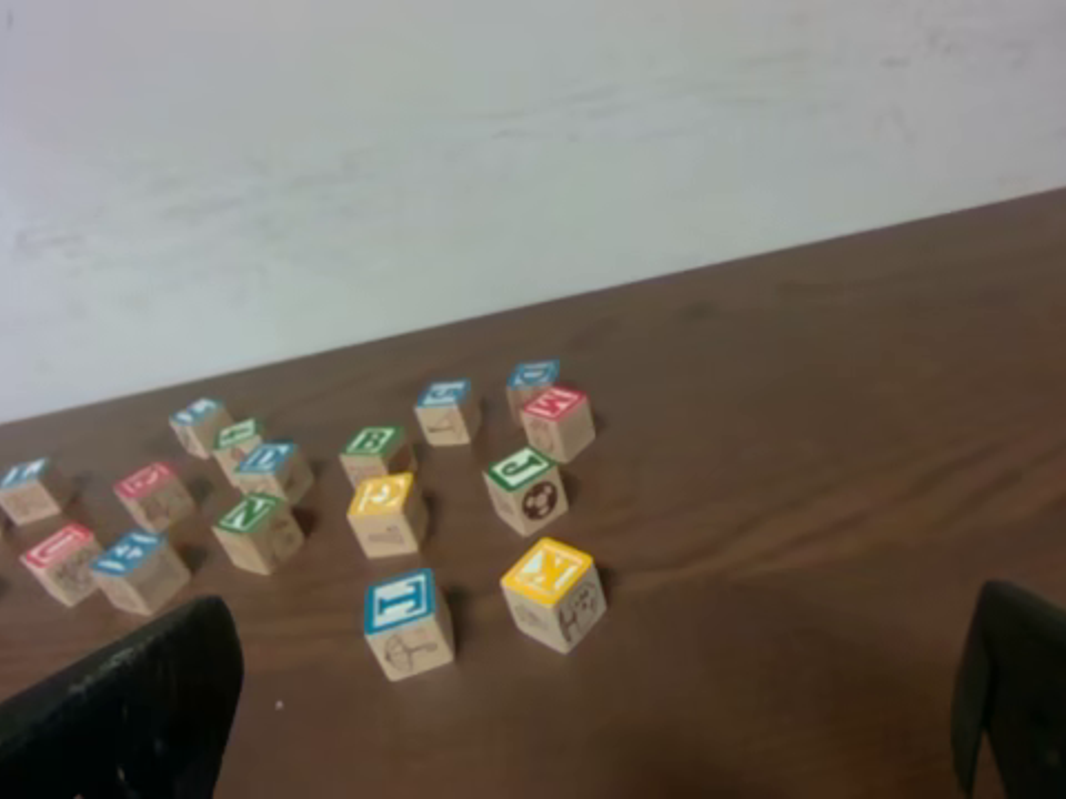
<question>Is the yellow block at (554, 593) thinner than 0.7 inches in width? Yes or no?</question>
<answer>no</answer>
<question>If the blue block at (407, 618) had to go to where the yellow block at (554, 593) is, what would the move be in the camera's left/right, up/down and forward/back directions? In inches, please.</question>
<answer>right: 2.4 inches / up: 0.4 inches / back: 0.2 inches</answer>
